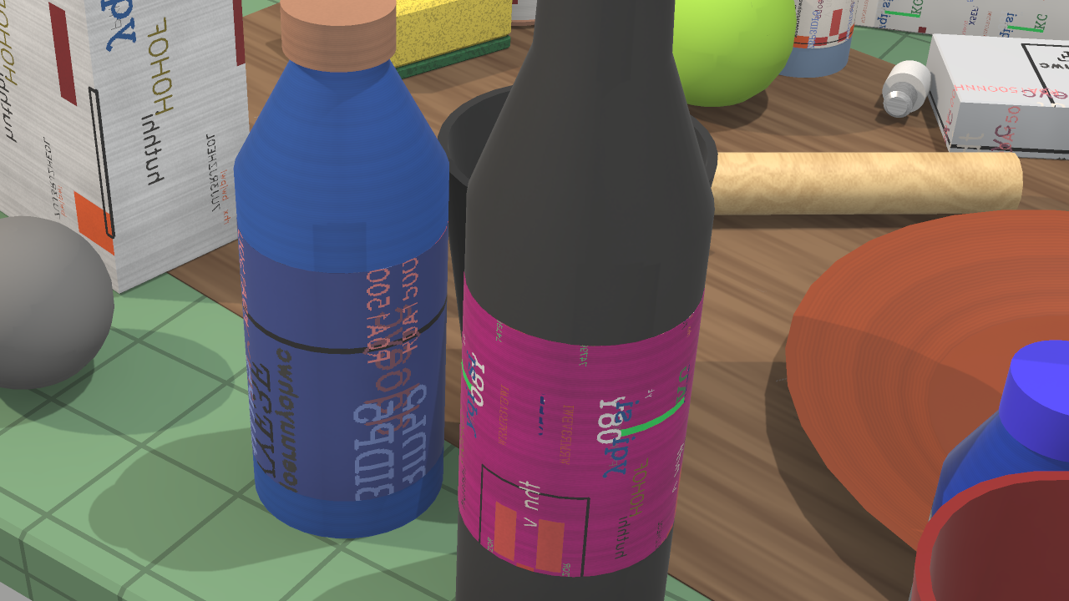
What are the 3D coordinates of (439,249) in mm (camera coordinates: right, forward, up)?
(-26, 453, 14)

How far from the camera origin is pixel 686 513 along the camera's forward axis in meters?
0.505

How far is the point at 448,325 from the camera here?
581mm

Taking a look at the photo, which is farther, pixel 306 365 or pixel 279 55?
pixel 279 55

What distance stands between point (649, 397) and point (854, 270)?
0.711 feet

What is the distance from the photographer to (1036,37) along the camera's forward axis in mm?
789

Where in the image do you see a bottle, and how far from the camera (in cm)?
[344, 280], 43.6 cm

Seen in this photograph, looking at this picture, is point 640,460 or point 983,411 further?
point 983,411

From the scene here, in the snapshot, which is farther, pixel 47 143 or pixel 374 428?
pixel 47 143

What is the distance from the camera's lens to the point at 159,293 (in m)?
0.590

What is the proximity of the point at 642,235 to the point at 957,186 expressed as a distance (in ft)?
1.016

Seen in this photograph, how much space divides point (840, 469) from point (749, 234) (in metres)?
0.163

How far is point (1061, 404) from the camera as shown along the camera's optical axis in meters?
0.368

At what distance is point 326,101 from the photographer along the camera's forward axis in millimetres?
421

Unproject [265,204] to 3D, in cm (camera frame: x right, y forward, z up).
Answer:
(-7.1, 43.0, 2.5)

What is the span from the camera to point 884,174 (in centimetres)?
64.0

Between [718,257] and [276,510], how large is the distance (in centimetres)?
21.5

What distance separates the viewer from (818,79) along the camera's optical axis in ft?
2.473
